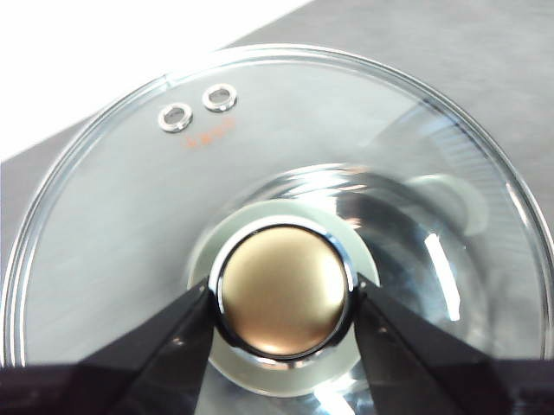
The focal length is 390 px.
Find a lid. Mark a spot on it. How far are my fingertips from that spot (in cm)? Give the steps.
Where the fingertips would meet: at (283, 287), depth ~ 13.3 cm
Lid: at (325, 137), depth ~ 53.4 cm
Forward = object depth - fingertip depth = 53.4 - 13.3 = 40.1 cm
Right of the fingertips ~ 5.8 cm
Down from the fingertips ~ -12.3 cm
Straight-line distance = sqrt(forward**2 + right**2 + down**2) = sqrt(40.1**2 + 5.8**2 + (-12.3)**2) = 42.3 cm
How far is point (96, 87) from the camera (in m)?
0.57
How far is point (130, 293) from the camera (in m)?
0.47
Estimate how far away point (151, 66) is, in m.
0.60
